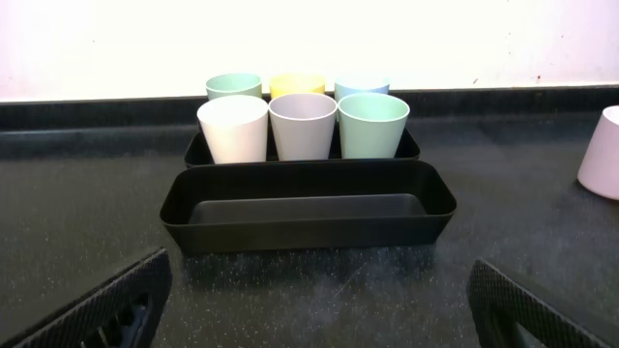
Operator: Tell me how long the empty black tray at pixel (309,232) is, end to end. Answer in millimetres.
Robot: Roughly 266 millimetres.
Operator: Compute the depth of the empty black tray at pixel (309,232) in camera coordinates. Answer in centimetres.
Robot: 27.1 centimetres from the camera.
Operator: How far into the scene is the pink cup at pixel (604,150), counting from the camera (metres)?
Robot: Estimated at 0.334 metres.
